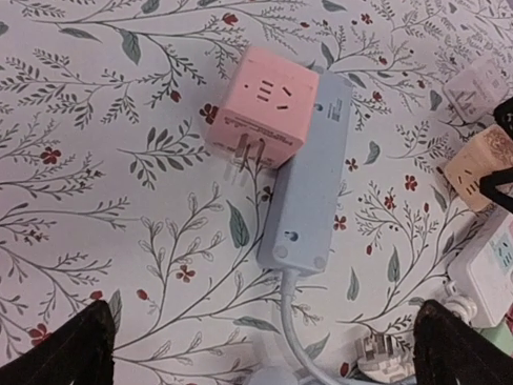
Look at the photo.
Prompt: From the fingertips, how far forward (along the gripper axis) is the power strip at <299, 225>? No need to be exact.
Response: Approx. 130 millimetres.

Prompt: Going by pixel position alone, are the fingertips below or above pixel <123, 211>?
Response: Below.

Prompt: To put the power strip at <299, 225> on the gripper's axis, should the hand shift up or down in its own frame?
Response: Down.

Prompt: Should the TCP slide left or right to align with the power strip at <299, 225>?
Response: Right.

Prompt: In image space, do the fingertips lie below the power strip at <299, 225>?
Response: Yes.

